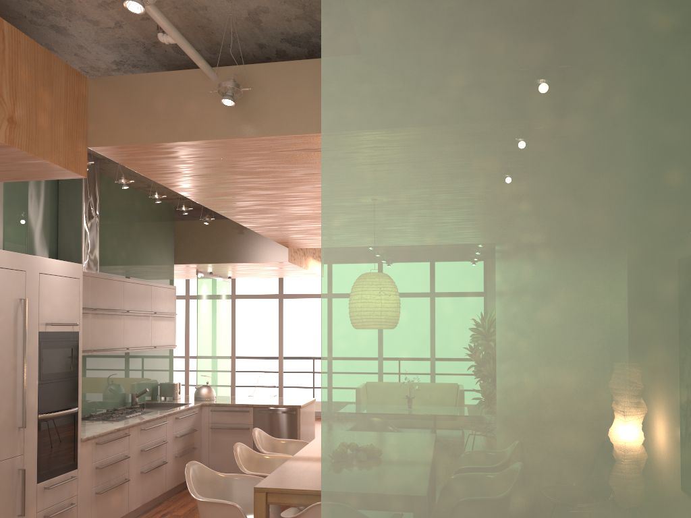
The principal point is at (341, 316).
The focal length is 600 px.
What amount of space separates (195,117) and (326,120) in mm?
1489

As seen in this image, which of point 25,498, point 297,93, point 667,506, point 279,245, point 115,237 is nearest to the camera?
point 667,506

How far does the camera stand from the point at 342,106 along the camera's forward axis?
6.71 ft

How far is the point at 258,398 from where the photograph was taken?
7.48m

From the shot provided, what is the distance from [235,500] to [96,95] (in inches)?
109

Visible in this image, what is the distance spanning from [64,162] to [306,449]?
2691 millimetres

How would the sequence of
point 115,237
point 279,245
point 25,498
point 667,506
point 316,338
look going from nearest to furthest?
point 667,506 → point 25,498 → point 115,237 → point 279,245 → point 316,338

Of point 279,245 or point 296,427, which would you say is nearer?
point 296,427

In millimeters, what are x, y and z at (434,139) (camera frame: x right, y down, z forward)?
(311, -590, 1987)

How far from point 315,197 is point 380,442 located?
119 inches

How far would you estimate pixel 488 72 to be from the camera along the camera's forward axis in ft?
6.43

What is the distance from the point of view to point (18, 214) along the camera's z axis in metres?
5.03

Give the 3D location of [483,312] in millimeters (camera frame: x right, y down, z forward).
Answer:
(465, -14, 1945)

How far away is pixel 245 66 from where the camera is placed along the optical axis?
3227 mm

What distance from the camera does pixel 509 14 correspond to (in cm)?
195

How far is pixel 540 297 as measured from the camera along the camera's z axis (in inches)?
75.4

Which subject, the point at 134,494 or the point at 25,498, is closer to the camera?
the point at 25,498

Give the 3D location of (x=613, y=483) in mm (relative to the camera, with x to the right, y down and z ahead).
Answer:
(850, 523, 1863)

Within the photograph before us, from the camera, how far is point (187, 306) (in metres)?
12.5

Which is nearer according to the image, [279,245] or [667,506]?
[667,506]

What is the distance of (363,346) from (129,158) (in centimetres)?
234

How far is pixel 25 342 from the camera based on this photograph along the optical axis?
13.3 feet

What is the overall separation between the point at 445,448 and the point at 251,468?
3089mm
